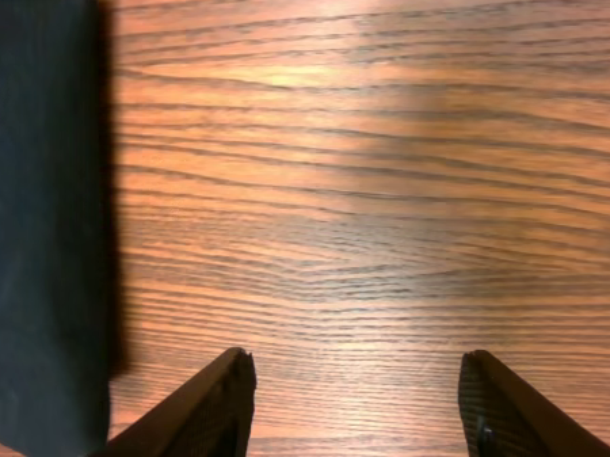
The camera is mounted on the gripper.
Tell me which way, left or right, the TCP should go for the black cloth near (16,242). Format: JSON Answer: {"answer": "left"}
How far forward of the tool tip is the black cloth, along the tool axis? Measure in m. Format: JSON Answer: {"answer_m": 0.081}
